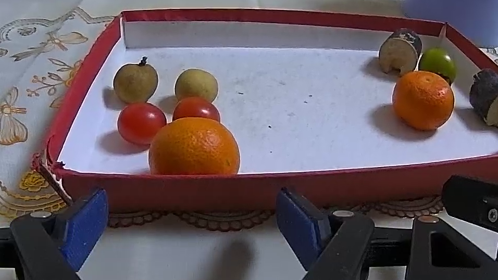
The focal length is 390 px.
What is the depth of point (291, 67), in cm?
30.4
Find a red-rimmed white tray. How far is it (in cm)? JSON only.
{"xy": [304, 91], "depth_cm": 27.7}
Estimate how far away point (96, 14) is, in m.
0.41
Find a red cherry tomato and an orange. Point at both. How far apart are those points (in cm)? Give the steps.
Red cherry tomato: pixel (142, 119), depth ≈ 22.1 cm
Orange: pixel (191, 145), depth ≈ 17.0 cm
Offset in the image plane ≈ 2.9 cm
Depth offset = 22.1 - 17.0 = 5.1 cm
Distance = sqrt(offset in the image plane^2 + depth offset^2) = sqrt(2.9^2 + 5.1^2) = 5.9 cm
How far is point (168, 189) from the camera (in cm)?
16.8
